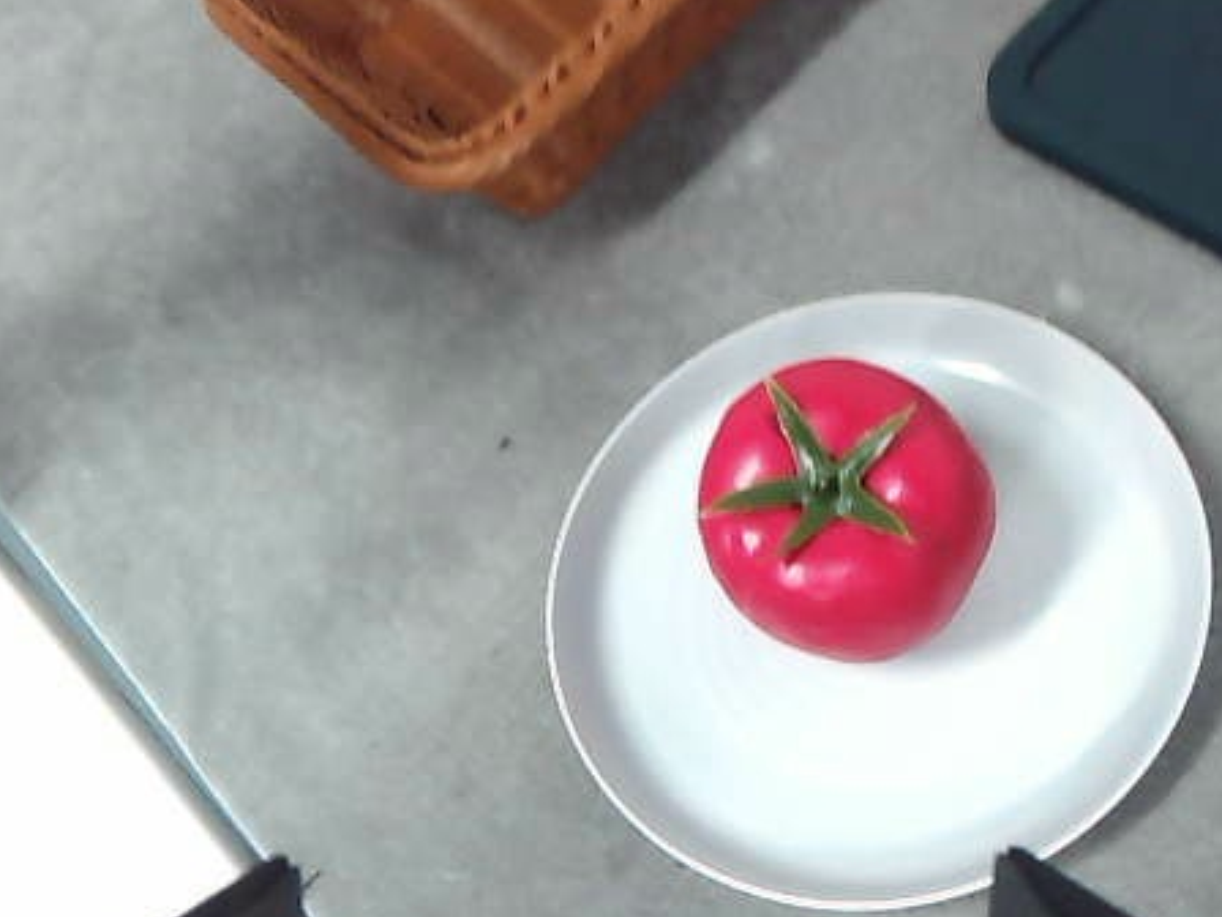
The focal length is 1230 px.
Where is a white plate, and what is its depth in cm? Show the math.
Pixel: (808, 779)
Opposite edges: (549, 601), (1209, 601)
Size in pixels = 1209 - 549 = 660 px
Real size ≈ 18.4 cm
Depth = focal length · real size / size in pixels = 1230 · 18.4 / 660 = 34.3 cm
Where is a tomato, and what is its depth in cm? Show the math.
Pixel: (846, 492)
Opposite edges: (707, 454), (980, 563)
Size in pixels = √((980 - 707)² + (563 - 454)²) = 294 px
Real size ≈ 7.6 cm
Depth = focal length · real size / size in pixels = 1230 · 7.6 / 294 = 31.8 cm
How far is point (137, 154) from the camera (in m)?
0.553
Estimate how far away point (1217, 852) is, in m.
0.307
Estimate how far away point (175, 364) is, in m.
0.495
